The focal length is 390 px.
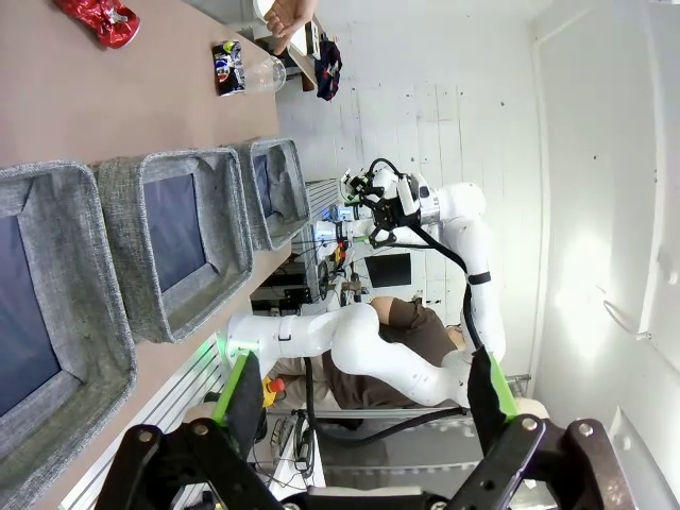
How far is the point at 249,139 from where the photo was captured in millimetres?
850

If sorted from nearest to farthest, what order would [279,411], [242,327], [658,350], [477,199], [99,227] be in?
1. [99,227]
2. [477,199]
3. [242,327]
4. [279,411]
5. [658,350]

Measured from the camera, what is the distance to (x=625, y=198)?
6.568 ft

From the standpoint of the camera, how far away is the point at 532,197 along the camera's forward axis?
342.9 centimetres

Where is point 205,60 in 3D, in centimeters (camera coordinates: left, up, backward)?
(26.1, 38.1, -62.9)

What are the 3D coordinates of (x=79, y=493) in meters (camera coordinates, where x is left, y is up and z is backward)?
(0.404, -0.355, -0.409)

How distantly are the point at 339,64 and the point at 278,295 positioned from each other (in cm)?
188.7

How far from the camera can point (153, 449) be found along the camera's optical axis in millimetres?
86

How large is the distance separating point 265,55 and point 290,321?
0.730m

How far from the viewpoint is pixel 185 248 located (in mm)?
570

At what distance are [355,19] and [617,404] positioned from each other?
3.907 meters

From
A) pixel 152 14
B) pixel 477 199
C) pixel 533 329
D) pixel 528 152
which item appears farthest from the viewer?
pixel 533 329

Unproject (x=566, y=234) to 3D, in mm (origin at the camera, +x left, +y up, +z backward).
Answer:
(-1950, 237, -2981)

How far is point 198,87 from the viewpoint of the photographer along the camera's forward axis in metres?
0.610

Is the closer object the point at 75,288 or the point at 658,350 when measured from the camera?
the point at 75,288

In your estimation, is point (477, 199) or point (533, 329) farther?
point (533, 329)

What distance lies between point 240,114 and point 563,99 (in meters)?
3.005

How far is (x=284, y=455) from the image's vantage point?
1075mm

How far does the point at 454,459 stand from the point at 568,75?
341.6cm

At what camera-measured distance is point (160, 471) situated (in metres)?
0.087

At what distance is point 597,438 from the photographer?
0.262 feet

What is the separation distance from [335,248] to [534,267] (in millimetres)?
2372

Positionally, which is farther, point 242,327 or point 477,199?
point 242,327
